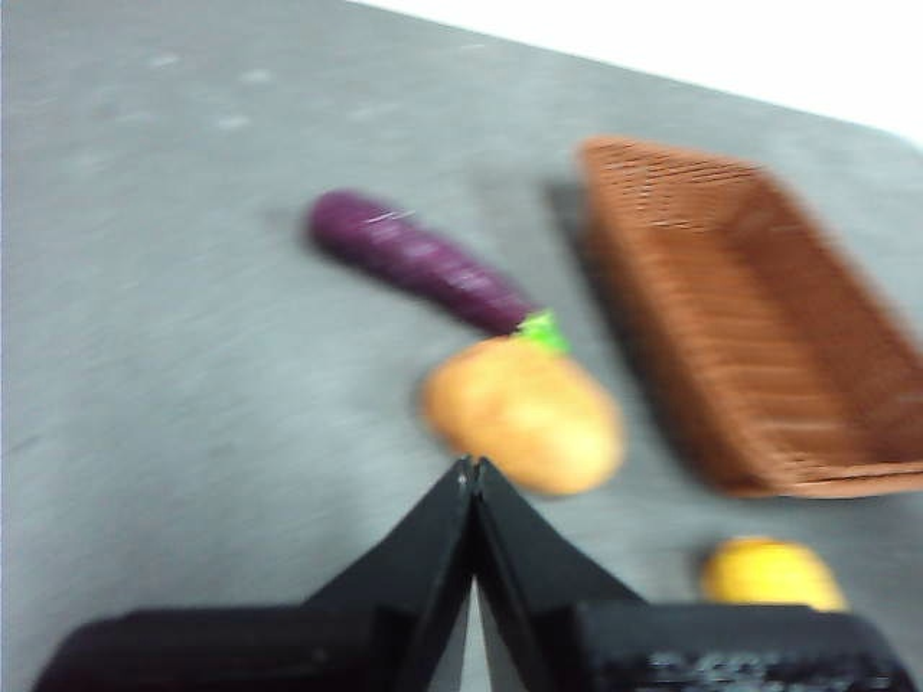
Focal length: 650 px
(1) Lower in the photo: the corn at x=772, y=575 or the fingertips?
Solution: The corn at x=772, y=575.
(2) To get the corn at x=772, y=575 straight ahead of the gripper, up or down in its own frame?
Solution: Down.
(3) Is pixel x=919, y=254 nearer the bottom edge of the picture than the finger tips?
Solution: No.
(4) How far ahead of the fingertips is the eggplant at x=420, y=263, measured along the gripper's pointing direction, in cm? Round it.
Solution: 25 centimetres.
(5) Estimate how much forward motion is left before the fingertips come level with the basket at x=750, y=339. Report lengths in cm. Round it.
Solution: 33 centimetres.
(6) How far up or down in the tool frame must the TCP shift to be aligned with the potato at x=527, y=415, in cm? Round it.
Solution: Down by 6 centimetres.
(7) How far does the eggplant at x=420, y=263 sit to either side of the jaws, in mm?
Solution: Left by 29 millimetres.
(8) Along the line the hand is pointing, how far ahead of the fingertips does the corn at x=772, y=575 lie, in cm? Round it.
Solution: 12 centimetres.
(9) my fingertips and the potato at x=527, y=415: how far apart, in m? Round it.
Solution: 0.15 metres.
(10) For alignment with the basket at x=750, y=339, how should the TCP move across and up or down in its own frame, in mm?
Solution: Right by 200 millimetres; down by 89 millimetres.
